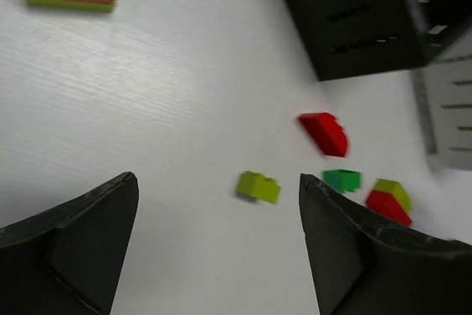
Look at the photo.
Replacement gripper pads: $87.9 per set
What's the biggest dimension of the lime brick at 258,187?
Looks like 4.3 cm.

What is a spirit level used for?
It is used to check whether a surface is perfectly horizontal or vertical.

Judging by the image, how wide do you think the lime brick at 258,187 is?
I'd estimate 2.3 cm.

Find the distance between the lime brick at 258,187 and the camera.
Around 31.6 cm.

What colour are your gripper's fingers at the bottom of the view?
They are black.

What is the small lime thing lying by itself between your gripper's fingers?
It is a small toy building brick.

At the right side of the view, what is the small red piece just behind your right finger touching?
It is touching a lime piece.

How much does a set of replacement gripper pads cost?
$87.9 per set

